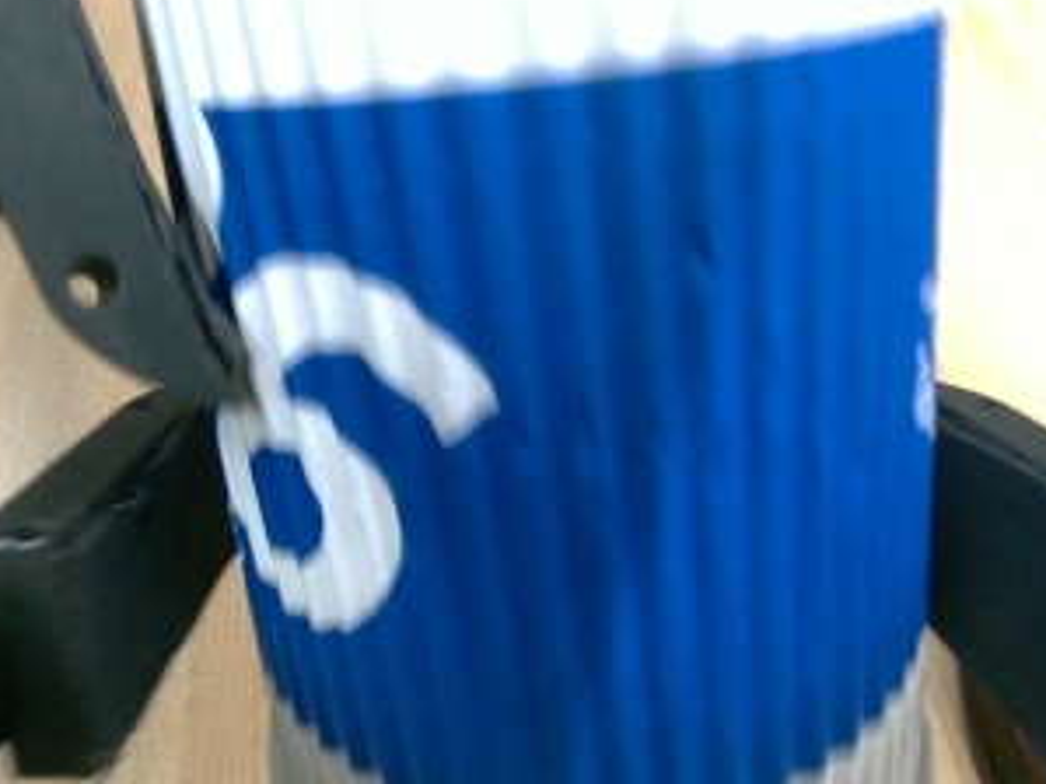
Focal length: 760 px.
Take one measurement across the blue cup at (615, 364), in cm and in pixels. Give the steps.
True size: about 5.4 cm
Opposite edges: (253, 364), (932, 364)
Apparent size = 932 - 253 = 679 px
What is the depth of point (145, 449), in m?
0.07
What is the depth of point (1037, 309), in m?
0.22
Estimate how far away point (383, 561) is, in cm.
5.8
